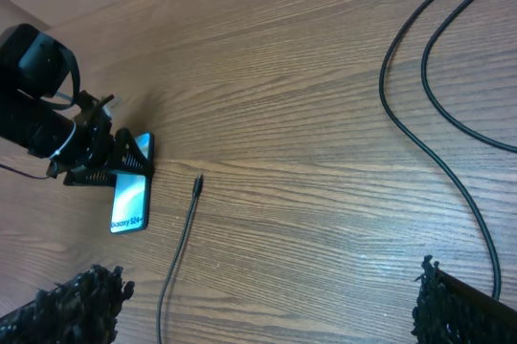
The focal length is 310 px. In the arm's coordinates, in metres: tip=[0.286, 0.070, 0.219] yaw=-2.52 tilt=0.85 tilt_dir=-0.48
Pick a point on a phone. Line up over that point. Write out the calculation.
Phone: pixel (133, 185)
Where the gripper would land: (383, 275)
Error right in the image ≈ -0.354 m
Error up in the image ≈ 0.124 m
Image right, in the arm's axes = (cos(yaw), sin(yaw)) = (cos(-2.52), sin(-2.52)) = (-0.813, -0.582)
Image up, in the arm's axes = (-sin(yaw), cos(yaw)) = (0.582, -0.813)
Move = error right * image right + error up * image up = -0.354 * (-0.813, -0.582) + 0.124 * (0.582, -0.813) = (0.360, 0.105) m
Goal = tip + move = (0.286, 0.070) + (0.360, 0.105) = (0.646, 0.175) m
Distance to move = sqrt(0.360^2 + 0.105^2) = 0.375 m
Lined up before the move (within 0.02 m)? 0.375 >= 0.02, so no
